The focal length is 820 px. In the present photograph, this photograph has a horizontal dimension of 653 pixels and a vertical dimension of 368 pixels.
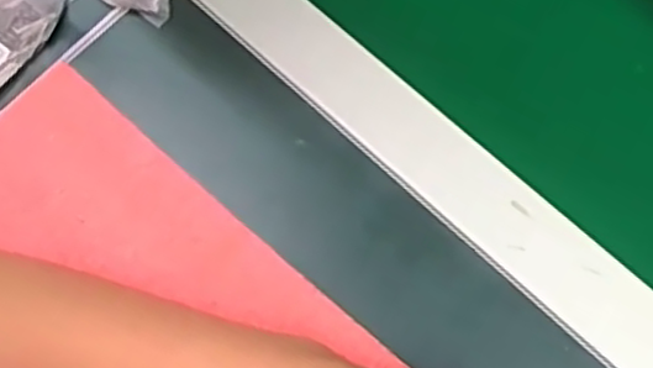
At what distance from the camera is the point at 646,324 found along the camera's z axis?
1.259 feet

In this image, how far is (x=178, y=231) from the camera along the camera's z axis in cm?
39.9

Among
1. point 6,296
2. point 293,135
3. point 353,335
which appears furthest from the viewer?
point 293,135

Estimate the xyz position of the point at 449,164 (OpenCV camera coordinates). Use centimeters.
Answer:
(6.1, -1.0, 40.6)

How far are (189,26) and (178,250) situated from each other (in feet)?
0.404

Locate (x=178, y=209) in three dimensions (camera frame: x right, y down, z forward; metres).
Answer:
(-0.072, 0.012, 0.401)

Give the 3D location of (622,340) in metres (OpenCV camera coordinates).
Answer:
(0.137, 0.072, 0.383)

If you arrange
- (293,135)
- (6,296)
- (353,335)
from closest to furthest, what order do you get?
(6,296) → (353,335) → (293,135)

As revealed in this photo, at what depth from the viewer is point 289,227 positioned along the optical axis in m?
0.412

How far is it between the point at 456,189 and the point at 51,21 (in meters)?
0.227

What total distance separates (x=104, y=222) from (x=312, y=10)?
150mm

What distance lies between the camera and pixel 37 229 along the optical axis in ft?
1.312

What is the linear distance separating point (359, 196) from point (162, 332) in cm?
12.0

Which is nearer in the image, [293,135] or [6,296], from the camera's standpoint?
[6,296]

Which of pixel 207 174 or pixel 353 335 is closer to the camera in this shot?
pixel 353 335

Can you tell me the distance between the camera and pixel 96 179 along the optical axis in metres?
0.405

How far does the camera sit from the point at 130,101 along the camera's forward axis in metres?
0.439

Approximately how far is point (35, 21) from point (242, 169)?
133 millimetres

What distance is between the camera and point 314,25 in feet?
1.397

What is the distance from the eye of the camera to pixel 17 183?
1.330ft

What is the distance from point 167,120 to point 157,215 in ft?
0.195

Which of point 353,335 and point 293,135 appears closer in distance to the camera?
point 353,335

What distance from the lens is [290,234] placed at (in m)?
0.411
